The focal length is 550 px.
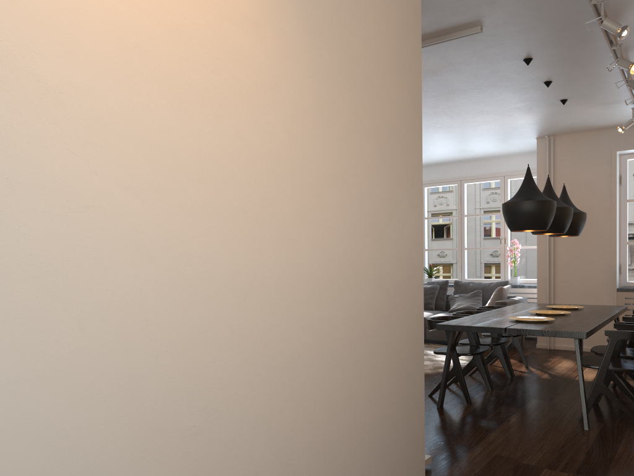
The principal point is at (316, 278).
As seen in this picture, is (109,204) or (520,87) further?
(520,87)

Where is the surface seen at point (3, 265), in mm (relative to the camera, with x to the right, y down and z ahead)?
(-634, -28, 1107)

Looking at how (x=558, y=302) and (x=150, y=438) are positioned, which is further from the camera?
(x=558, y=302)

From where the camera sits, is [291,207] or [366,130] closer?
[291,207]

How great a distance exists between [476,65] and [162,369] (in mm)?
4062

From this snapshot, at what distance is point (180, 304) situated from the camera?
4.87 feet

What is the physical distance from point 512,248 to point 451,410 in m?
4.50

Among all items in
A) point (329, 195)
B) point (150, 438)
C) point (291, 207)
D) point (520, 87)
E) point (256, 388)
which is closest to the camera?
point (150, 438)

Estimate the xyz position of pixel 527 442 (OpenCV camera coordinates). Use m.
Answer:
(1.36, 1.05, 3.53)

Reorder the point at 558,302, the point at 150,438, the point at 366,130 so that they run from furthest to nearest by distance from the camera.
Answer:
1. the point at 558,302
2. the point at 366,130
3. the point at 150,438

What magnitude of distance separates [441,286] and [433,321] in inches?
151

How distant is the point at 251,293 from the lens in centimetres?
172

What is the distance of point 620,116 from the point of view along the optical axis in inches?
245

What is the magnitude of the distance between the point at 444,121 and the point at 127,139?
553 centimetres

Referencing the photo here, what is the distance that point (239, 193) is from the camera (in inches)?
65.7

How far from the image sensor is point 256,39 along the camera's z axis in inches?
68.0

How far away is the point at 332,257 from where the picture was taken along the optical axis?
2.09 metres

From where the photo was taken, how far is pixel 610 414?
13.5 feet

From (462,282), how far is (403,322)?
19.5 feet

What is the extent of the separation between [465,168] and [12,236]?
8411 millimetres

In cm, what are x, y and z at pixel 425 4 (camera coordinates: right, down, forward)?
(68, -172, 343)

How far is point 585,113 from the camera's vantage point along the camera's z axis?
608cm

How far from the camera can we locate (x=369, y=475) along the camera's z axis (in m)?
2.33
